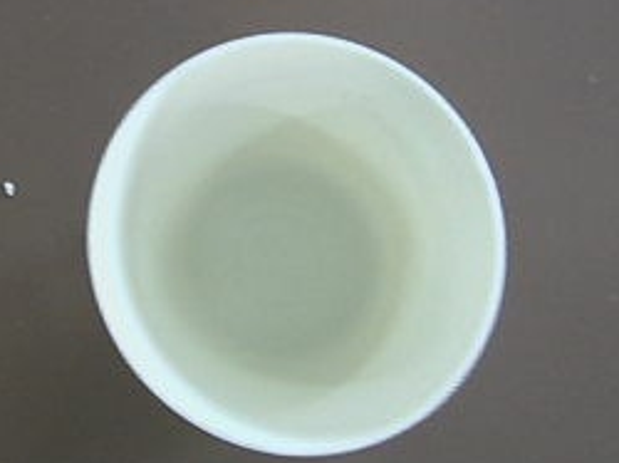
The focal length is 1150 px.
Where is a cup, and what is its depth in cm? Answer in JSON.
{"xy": [300, 231], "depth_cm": 29.1}
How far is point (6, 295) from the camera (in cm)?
30.0
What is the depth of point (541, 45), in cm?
30.0
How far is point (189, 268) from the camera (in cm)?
29.1
